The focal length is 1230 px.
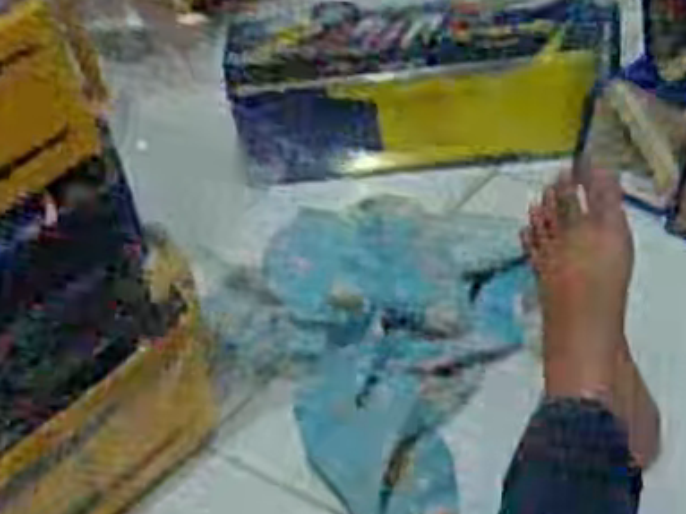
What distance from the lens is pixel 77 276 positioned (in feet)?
2.572

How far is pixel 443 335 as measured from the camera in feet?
2.994

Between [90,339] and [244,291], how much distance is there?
0.606 ft

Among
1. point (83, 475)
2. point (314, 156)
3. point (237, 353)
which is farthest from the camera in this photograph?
point (314, 156)

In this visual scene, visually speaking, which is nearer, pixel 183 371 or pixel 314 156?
pixel 183 371

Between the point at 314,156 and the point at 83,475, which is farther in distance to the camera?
the point at 314,156

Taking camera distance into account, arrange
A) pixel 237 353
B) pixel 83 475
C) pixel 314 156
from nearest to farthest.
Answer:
1. pixel 83 475
2. pixel 237 353
3. pixel 314 156

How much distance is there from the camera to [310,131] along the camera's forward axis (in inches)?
44.62

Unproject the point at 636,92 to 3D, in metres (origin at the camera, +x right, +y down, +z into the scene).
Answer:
(0.257, -0.144, 1.049)

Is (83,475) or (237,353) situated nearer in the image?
(83,475)

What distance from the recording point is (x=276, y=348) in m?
0.919

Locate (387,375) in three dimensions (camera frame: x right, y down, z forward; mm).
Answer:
(33, 84, 887)

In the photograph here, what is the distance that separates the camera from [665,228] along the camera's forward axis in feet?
3.450

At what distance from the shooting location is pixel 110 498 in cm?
83.2

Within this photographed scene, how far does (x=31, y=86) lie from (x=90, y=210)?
92 mm

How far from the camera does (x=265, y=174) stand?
1.136 m

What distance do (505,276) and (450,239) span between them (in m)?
0.053

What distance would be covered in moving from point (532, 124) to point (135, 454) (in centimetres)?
49.2

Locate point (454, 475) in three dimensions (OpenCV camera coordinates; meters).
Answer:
(0.076, 0.147, 0.835)

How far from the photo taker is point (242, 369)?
35.98 inches

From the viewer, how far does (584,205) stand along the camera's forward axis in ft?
2.751

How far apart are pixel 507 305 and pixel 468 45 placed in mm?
304

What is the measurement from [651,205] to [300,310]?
1.101 ft
